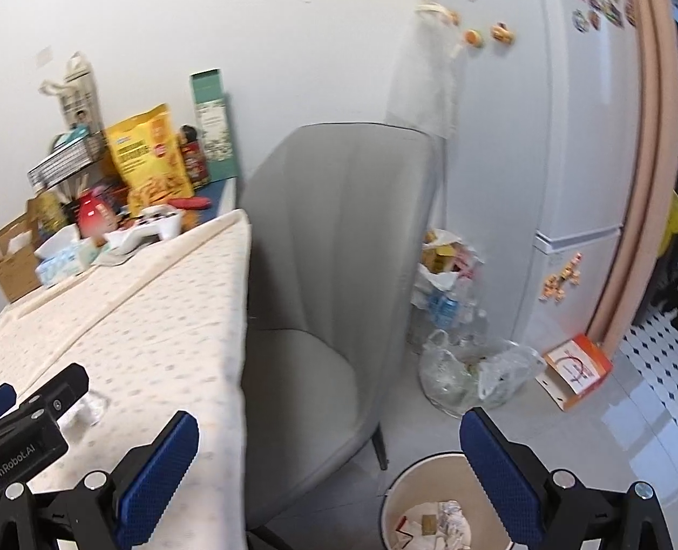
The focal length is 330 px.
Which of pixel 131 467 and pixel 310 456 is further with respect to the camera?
pixel 310 456

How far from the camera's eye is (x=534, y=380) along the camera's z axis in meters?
1.051

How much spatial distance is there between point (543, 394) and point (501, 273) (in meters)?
0.487

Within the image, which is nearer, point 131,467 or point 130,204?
point 131,467

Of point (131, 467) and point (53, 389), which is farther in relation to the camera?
point (53, 389)

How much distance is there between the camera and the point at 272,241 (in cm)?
72.0

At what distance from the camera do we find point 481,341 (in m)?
1.070

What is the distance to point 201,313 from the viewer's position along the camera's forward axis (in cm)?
39.3

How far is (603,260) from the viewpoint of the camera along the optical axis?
2.874ft

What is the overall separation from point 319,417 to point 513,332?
28.83 inches

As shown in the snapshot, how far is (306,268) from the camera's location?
0.706 meters

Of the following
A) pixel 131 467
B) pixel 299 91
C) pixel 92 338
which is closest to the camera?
pixel 131 467

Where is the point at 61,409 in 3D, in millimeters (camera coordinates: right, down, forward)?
(-139, 62, 112)

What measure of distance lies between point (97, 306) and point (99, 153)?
0.692 meters

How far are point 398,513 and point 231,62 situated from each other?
1.290 meters

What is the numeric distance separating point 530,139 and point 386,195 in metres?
0.539

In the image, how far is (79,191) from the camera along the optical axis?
752mm

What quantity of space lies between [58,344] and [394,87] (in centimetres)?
114.1

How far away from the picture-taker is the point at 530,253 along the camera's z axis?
83.6cm

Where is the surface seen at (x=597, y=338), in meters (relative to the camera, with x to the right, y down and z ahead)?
(1.056, 0.216, 1.031)

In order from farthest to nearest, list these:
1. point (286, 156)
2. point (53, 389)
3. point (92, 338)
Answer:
point (286, 156) → point (92, 338) → point (53, 389)

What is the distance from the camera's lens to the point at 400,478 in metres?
0.471

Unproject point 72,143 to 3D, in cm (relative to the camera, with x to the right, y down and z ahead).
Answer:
(-77.9, -43.0, 69.4)
